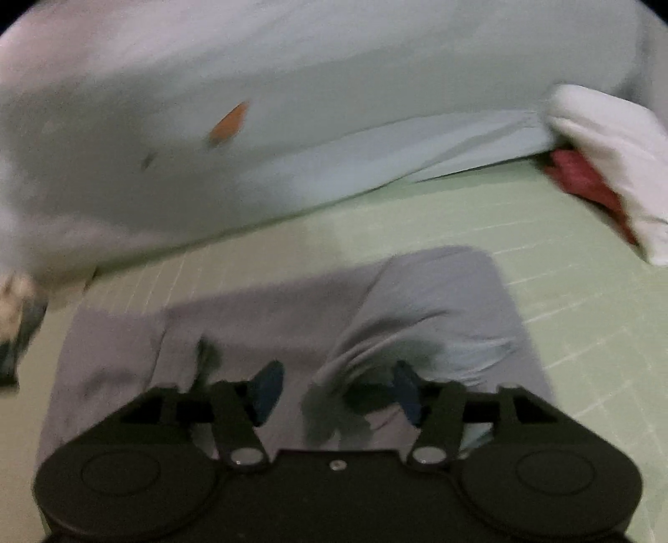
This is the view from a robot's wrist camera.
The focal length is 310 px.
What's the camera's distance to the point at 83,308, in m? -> 0.280 m.
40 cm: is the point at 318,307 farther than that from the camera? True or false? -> False.
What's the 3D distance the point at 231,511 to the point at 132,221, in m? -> 0.466 m.
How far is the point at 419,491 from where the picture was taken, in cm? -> 4.6 cm.
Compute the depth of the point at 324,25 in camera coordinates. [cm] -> 23.3 cm.
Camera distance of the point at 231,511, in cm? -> 4.0 cm.
